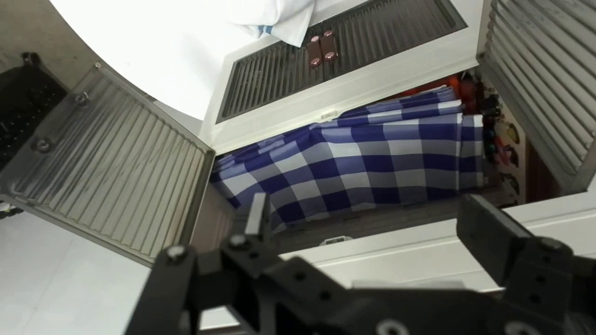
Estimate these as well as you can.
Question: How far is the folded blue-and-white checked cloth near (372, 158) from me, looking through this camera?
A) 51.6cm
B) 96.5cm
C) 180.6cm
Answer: A

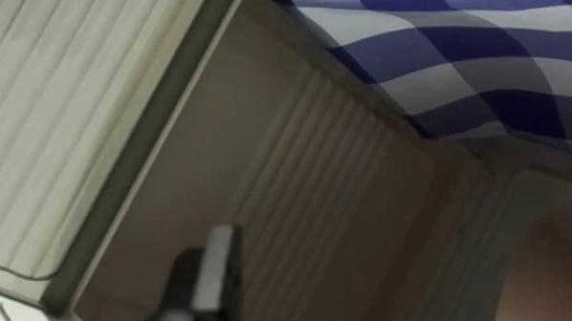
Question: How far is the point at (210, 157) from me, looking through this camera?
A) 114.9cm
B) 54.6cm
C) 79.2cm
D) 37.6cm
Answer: D

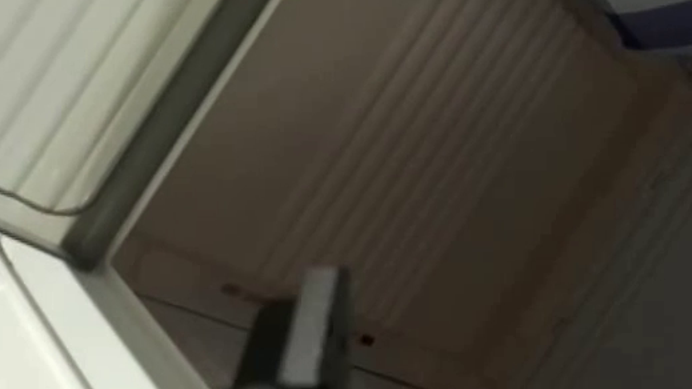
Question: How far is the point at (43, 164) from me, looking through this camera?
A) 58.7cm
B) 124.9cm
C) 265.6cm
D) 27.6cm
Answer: D

